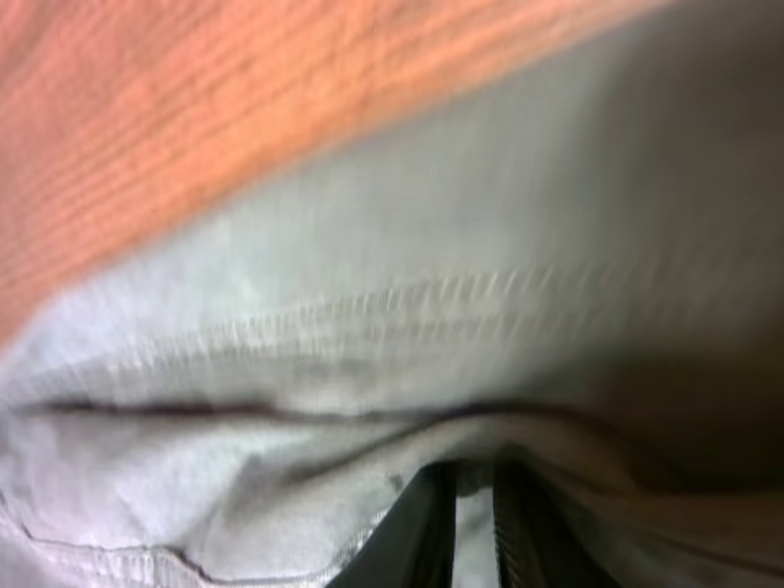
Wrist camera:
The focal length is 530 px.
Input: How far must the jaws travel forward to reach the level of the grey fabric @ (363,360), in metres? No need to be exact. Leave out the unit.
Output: 0.02
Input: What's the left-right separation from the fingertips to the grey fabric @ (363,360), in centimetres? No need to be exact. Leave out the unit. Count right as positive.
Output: -2
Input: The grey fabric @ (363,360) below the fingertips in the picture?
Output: no
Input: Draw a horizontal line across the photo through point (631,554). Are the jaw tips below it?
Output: no
